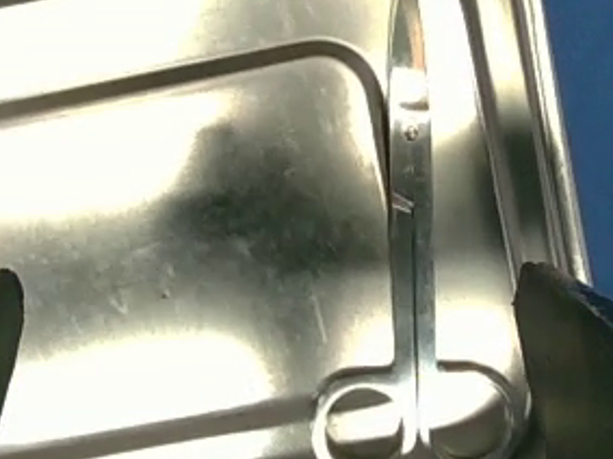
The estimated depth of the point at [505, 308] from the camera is 22 centimeters.
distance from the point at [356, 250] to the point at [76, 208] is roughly 7 centimeters
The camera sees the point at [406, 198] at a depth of 21 centimeters.
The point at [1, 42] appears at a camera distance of 21 centimeters.
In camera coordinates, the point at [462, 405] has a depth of 22 centimeters.
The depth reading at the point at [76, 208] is 22 centimeters.
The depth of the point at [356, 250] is 22 centimeters.
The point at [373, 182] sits 21 centimeters from the camera.
